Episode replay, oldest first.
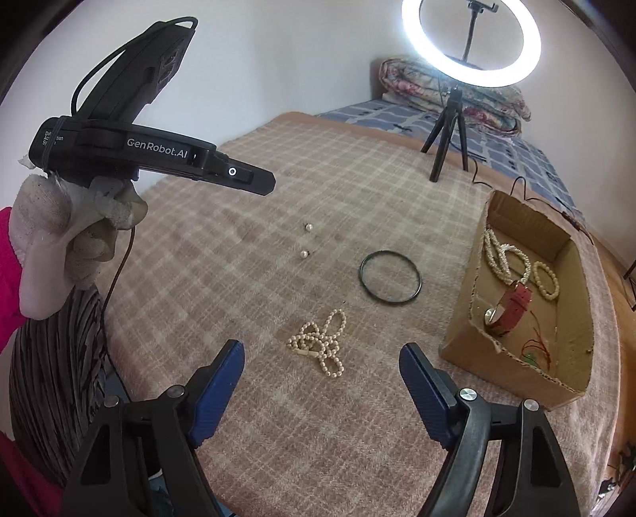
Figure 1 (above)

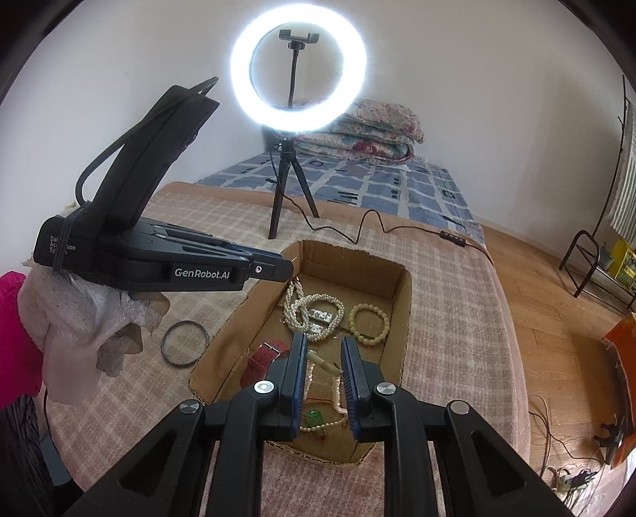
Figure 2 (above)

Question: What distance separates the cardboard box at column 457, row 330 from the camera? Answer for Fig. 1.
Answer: About 173 mm.

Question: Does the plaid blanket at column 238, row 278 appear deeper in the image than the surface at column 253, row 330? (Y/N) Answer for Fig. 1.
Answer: Y.

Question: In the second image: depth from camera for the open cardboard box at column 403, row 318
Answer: Estimated at 267 mm.

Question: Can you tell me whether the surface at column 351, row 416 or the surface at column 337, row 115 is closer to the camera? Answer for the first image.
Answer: Pretty sure it's the surface at column 351, row 416.

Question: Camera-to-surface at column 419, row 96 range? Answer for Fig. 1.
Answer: Estimated at 855 mm.

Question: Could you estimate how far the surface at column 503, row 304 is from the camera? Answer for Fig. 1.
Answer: The depth is 203 mm.

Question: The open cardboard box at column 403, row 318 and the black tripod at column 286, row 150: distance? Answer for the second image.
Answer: It's about 375 mm.

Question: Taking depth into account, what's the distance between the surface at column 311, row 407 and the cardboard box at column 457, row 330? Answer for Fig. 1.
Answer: Somewhere around 134 mm.

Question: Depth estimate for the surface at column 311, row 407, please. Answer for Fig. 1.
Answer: It's 179 mm away.

